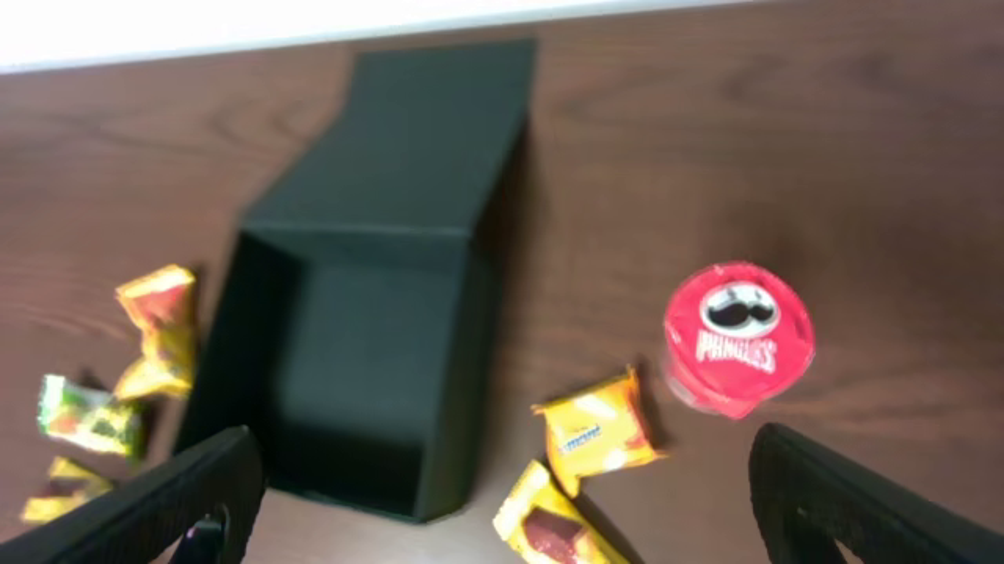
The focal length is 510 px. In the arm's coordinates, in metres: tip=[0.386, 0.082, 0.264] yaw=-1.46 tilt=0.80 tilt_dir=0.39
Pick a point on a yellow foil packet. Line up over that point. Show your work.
Yellow foil packet: pixel (542, 527)
Spot straight below the gripper: (605, 461)
Offset right in the image: about -0.043 m
Offset up in the image: about -0.041 m
Image right, in the arm's axes = (cos(yaw), sin(yaw)) = (cos(-1.46), sin(-1.46)) = (0.111, -0.994)
Image up, in the arm's axes = (-sin(yaw), cos(yaw)) = (0.994, 0.111)
Move = offset right * image right + offset up * image up = -0.043 * (0.111, -0.994) + (-0.041) * (0.994, 0.111) = (-0.046, 0.038) m
Goal = tip + move = (0.386, 0.082) + (-0.046, 0.038) = (0.340, 0.120) m
Distance to move = sqrt((-0.046)^2 + 0.038^2) = 0.060 m
Lined up before the move (within 0.02 m)? 0.060 >= 0.02, so no
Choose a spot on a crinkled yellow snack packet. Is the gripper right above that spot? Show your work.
Crinkled yellow snack packet: pixel (598, 441)
Spot straight below the gripper: (605, 461)
Offset right in the image: about -0.004 m
Offset up in the image: about 0.012 m
Image right, in the arm's axes = (cos(yaw), sin(yaw)) = (cos(-1.46), sin(-1.46)) = (0.111, -0.994)
Image up, in the arm's axes = (-sin(yaw), cos(yaw)) = (0.994, 0.111)
Move = offset right * image right + offset up * image up = -0.004 * (0.111, -0.994) + 0.012 * (0.994, 0.111) = (0.011, 0.005) m
Goal = tip + move = (0.386, 0.082) + (0.011, 0.005) = (0.397, 0.087) m
Distance to move = sqrt(0.011^2 + 0.005^2) = 0.012 m
Lined up (within 0.02 m)? 0.012 < 0.02, so yes
